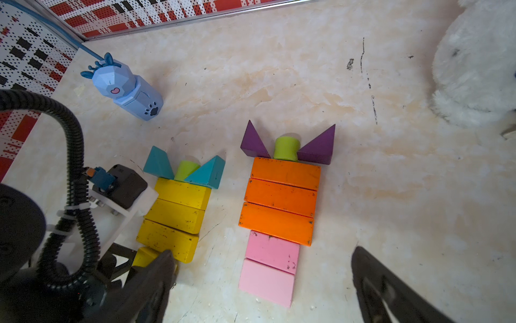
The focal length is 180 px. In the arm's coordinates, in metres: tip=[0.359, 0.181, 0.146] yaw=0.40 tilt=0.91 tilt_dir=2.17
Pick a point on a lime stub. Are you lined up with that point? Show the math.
Lime stub: pixel (185, 170)
Spot straight below the gripper: (286, 254)
Error right in the picture ≈ -0.147 m
Error up in the picture ≈ 0.104 m
Picture right, in the arm's axes = (cos(yaw), sin(yaw)) = (cos(0.40), sin(0.40)) = (0.921, 0.389)
Picture up, in the arm's axes = (-sin(yaw), cos(yaw)) = (-0.389, 0.921)
Move = error right × picture right + error up × picture up = -0.147 × (0.921, 0.389) + 0.104 × (-0.389, 0.921) = (-0.176, 0.039) m
Target = tip + move = (0.359, 0.181) + (-0.176, 0.039) = (0.183, 0.220) m
Length of the move = √((-0.176)² + 0.039²) = 0.180 m
Lined up (within 0.02 m)? 0.180 ≥ 0.02, so no
